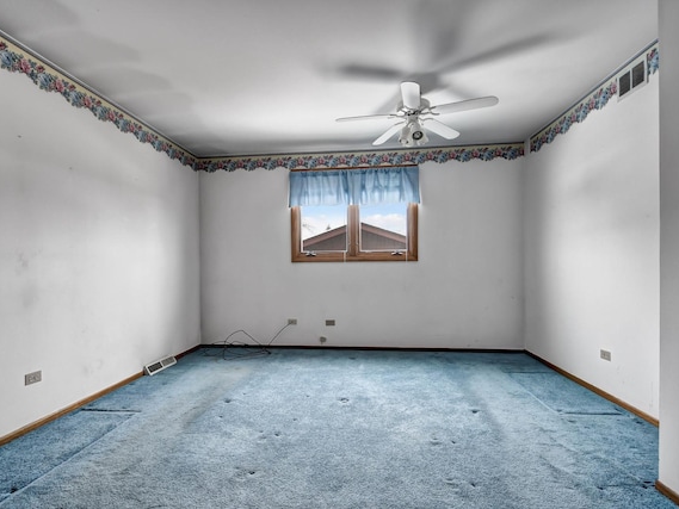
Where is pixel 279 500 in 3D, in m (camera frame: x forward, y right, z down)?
(1.74, -0.29, 1.17)

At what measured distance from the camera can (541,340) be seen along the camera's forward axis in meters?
4.21

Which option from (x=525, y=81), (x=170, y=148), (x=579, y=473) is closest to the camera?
(x=579, y=473)

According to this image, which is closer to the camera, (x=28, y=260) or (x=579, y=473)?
(x=579, y=473)

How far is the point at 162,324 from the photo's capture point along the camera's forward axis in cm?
408

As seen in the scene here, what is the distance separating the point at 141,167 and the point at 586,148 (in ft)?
14.0

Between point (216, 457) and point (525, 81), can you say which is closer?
point (216, 457)

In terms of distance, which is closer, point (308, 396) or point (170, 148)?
point (308, 396)

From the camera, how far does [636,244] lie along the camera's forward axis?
8.97ft

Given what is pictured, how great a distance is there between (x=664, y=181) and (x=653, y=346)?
4.44 ft

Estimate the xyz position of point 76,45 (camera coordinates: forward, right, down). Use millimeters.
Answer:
(2390, -1744, -1386)

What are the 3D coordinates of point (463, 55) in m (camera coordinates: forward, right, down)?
(2.56, 0.85, -1.38)

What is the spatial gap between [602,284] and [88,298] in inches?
168

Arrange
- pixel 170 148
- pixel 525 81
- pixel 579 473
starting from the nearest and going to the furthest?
pixel 579 473 < pixel 525 81 < pixel 170 148

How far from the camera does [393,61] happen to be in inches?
103

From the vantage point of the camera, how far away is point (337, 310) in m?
4.83

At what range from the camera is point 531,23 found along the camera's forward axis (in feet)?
7.33

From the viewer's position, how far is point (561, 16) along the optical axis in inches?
85.4

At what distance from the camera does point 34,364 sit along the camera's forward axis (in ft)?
8.09

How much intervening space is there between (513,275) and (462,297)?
0.68 metres

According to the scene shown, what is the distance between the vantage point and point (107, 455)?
6.95 feet

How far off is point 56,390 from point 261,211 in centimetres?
297

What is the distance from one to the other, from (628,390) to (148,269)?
4393 mm
